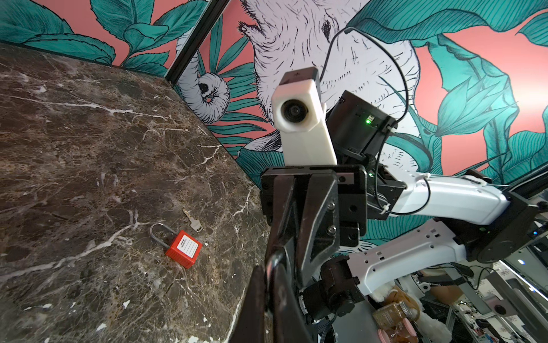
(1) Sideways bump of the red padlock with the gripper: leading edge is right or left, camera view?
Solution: left
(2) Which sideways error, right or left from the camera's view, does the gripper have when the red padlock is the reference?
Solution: right
